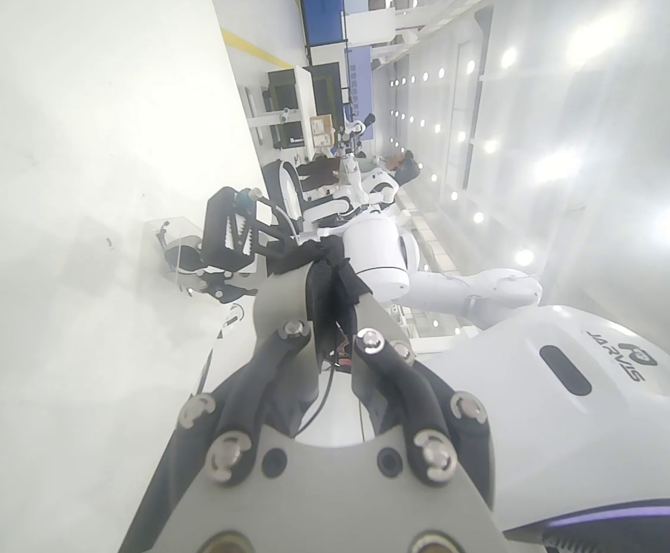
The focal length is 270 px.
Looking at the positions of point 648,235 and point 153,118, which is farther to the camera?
point 648,235

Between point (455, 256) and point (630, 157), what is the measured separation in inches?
109.71

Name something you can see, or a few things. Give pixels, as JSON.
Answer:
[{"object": "clear box", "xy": [161, 227]}]

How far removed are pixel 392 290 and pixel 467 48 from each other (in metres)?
6.776

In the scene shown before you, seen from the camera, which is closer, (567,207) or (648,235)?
(648,235)

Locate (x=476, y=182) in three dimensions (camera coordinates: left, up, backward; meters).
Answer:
(-2.808, 1.876, -5.239)

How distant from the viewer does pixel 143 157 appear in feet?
1.030

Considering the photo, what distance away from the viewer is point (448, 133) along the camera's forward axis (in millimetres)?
5708

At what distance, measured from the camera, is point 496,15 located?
434.1cm

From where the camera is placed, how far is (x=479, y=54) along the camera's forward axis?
4.728 metres

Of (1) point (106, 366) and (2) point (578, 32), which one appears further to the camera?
(2) point (578, 32)

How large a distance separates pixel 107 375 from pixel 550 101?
5501 millimetres

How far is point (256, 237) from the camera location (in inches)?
9.62

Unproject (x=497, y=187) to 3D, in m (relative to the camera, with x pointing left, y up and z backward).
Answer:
(-2.962, 1.635, -4.807)

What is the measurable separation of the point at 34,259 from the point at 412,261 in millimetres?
343

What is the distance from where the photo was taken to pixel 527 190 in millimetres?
4300

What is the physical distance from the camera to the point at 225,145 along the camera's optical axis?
522 mm

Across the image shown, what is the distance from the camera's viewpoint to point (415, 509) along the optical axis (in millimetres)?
54
